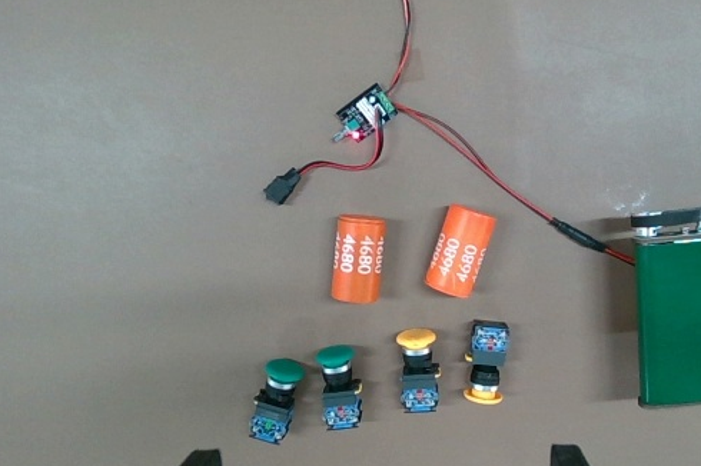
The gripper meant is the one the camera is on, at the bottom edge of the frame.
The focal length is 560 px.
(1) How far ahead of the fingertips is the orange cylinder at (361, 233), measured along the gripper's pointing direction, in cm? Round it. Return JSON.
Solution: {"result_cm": 35}
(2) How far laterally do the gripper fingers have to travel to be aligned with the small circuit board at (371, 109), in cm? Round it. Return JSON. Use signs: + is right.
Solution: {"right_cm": -4}
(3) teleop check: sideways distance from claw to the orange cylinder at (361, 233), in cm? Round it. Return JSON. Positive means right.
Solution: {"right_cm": -5}
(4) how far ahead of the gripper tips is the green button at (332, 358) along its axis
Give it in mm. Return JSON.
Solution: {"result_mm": 371}
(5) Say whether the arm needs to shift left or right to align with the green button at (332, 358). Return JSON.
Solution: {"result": "left"}
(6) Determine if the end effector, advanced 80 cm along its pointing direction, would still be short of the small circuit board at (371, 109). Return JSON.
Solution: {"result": false}
